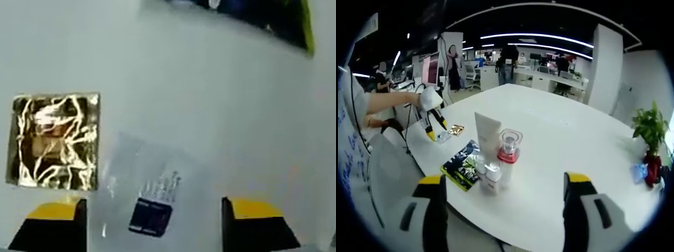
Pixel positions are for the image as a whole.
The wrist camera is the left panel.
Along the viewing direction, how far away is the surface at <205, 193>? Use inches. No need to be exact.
Roughly 5 in from the viewpoint.
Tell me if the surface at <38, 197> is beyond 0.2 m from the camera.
no
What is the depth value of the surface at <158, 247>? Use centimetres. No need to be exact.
It's roughly 13 cm from the lens.
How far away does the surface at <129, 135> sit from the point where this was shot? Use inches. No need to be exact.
Roughly 6 in.
